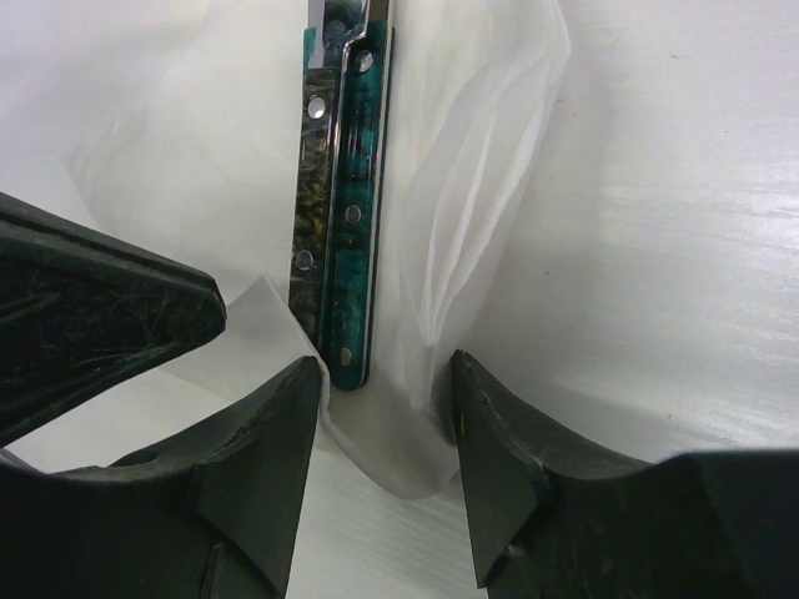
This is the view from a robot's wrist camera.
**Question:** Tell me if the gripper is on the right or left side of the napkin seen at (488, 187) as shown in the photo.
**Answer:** left

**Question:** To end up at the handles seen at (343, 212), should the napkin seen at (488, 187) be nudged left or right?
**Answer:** left

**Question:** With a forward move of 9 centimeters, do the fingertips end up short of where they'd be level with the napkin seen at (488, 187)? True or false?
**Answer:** false

